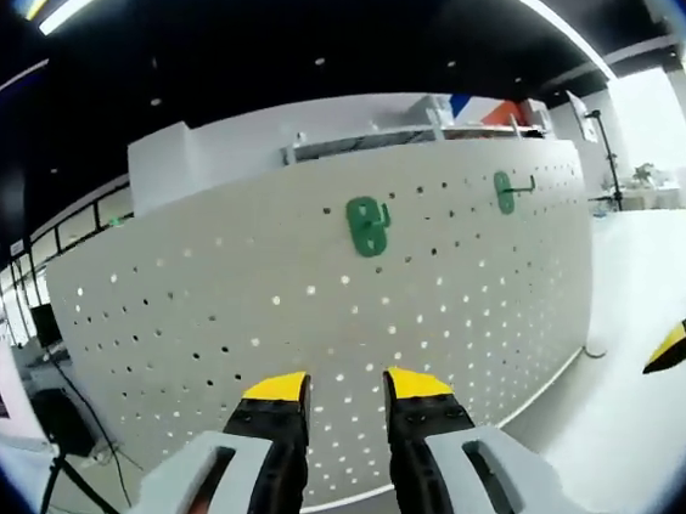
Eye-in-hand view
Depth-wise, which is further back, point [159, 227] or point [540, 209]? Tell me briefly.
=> Between point [540, 209] and point [159, 227], the one that lies farther from the camera is point [540, 209].
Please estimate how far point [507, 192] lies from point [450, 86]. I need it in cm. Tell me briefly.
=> Measured in 3D, the distance from point [507, 192] to point [450, 86] is 358.0cm.
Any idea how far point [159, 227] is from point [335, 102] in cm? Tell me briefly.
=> distance from point [159, 227] to point [335, 102] is roughly 301.2cm
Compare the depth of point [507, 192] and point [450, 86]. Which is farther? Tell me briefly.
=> Of point [507, 192] and point [450, 86], the more distant from the viewpoint is point [450, 86].
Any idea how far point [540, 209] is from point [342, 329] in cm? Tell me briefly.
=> Straight-line distance, point [540, 209] to point [342, 329]: 26.2cm.
